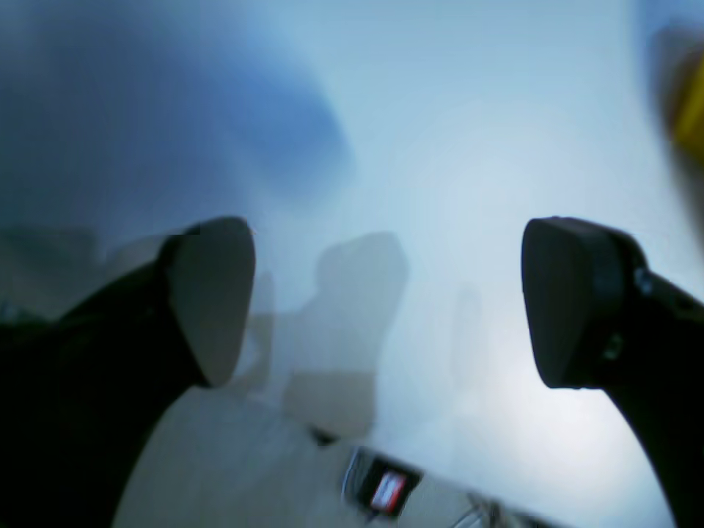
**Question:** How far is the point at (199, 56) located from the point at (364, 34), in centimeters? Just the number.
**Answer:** 6.7

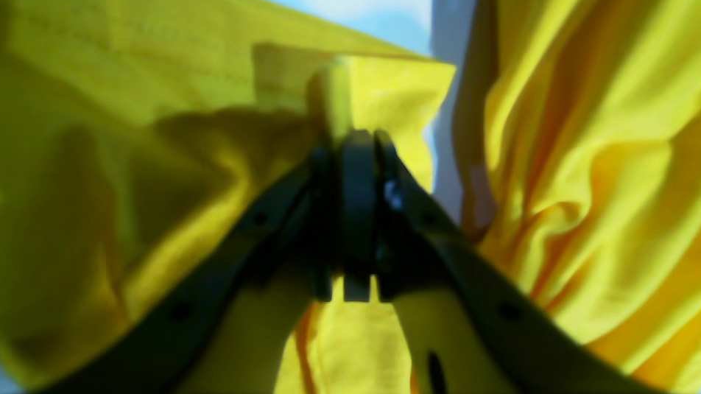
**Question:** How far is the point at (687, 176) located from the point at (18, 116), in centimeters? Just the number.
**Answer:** 25.2

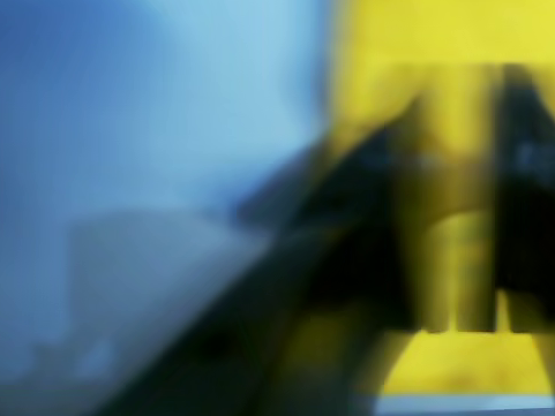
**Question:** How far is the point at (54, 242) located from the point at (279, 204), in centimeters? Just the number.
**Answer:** 7.7

